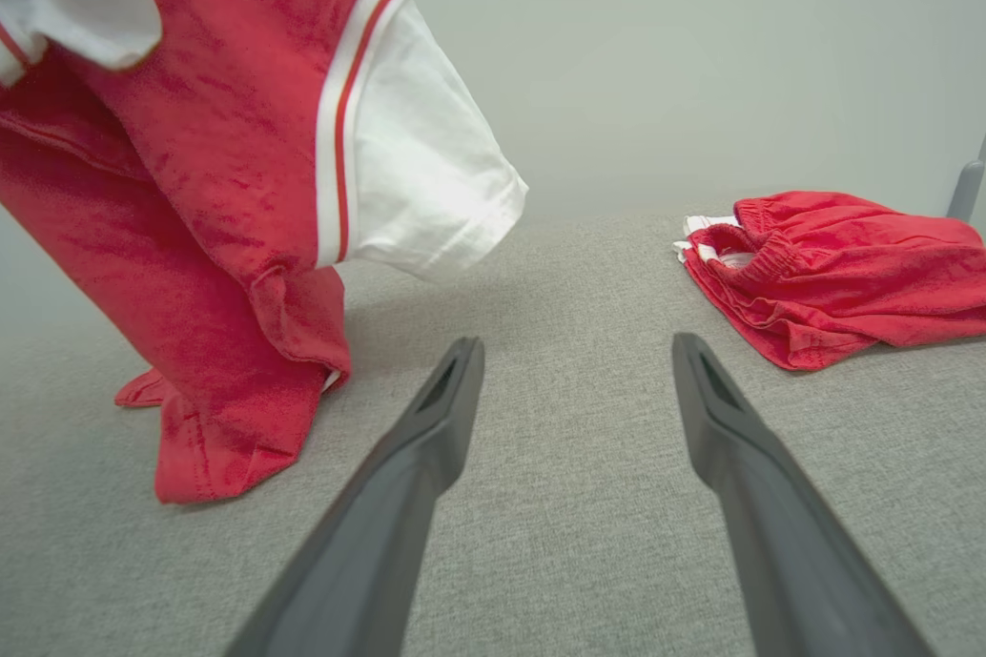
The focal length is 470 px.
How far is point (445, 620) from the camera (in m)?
0.170
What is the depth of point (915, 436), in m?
0.208
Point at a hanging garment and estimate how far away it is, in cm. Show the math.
Location: (227, 190)
Opposite edges: (52, 258), (430, 33)
Apparent size = sqrt((430 - 52)**2 + (258 - 33)**2) = 440 px
Real size ~ 18.6 cm
Distance from the camera = focal length * real size / apparent size = 470 * 18.6 / 440 = 19.9 cm
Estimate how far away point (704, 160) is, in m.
0.744
